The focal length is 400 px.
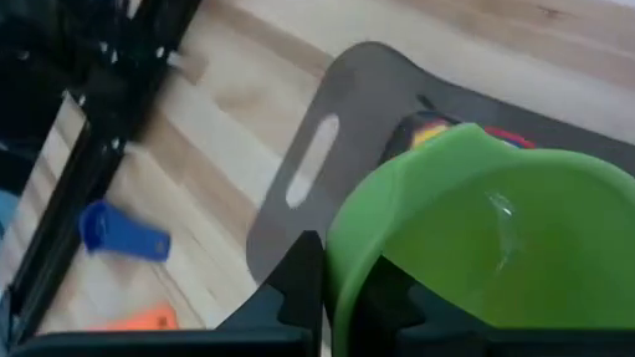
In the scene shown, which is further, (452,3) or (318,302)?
(452,3)

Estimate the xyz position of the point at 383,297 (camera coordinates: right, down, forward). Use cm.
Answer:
(1.1, 2.0, 6.9)

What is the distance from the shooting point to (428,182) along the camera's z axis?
3.20 inches

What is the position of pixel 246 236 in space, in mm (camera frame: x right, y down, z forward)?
(-58, 48, 326)

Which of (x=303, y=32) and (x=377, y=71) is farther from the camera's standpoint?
(x=303, y=32)

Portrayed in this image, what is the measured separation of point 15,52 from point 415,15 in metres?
0.323

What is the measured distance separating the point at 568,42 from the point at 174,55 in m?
0.335

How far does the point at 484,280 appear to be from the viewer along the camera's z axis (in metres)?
0.124

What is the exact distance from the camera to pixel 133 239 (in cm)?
38.1

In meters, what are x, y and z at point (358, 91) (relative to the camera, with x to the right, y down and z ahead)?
(0.029, -0.062, 0.291)

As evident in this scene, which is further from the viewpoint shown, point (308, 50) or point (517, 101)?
point (308, 50)

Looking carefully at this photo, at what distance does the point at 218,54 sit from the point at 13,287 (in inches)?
16.70

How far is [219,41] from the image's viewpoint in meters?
0.380

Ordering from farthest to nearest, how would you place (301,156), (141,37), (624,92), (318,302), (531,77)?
(141,37) > (301,156) > (531,77) > (624,92) > (318,302)

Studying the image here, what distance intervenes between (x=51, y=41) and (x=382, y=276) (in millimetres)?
370

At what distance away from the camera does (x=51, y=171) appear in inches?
20.77

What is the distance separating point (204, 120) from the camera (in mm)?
374

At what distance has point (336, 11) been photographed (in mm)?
311

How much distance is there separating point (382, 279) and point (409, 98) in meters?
0.211

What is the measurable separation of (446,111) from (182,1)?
0.289 metres

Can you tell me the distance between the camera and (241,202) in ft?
1.098

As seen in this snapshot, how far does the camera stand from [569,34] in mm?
225

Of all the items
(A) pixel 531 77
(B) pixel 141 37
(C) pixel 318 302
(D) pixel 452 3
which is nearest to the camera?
(C) pixel 318 302
